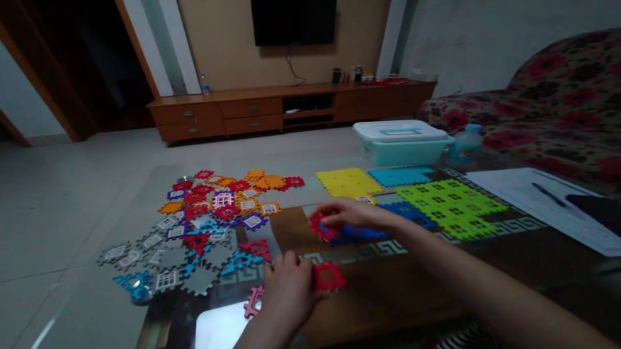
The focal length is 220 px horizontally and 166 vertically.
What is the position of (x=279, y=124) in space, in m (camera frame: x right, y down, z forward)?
(-0.289, -0.607, 1.992)

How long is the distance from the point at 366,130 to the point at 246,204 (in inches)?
19.65

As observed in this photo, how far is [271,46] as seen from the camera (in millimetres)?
1779

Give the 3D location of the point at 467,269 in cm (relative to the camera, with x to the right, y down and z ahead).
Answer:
(18.1, 14.4, 32.6)

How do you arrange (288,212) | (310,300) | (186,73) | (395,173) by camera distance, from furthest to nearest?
(186,73) > (288,212) > (395,173) > (310,300)

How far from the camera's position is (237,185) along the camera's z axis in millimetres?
642

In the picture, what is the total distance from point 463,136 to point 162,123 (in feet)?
5.951

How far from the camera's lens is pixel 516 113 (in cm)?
137.2

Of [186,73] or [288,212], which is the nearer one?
[288,212]

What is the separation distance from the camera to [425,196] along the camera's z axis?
25.56 inches

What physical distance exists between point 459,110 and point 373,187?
1011 mm

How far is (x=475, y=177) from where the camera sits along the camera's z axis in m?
0.751

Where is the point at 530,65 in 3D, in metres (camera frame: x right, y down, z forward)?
(1.326, -0.887, 1.459)

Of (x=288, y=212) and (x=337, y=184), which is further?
(x=288, y=212)

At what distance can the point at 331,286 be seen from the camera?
41.6 cm

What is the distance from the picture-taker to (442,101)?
4.270ft

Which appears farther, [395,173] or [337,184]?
[395,173]

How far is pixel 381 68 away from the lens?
93.26 inches

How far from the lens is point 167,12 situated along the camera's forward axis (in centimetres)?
122.7

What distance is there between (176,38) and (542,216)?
2.274 metres

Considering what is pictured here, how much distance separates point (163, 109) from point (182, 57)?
0.617 meters

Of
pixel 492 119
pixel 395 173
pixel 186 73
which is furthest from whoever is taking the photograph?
pixel 186 73

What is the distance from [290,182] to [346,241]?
0.846ft
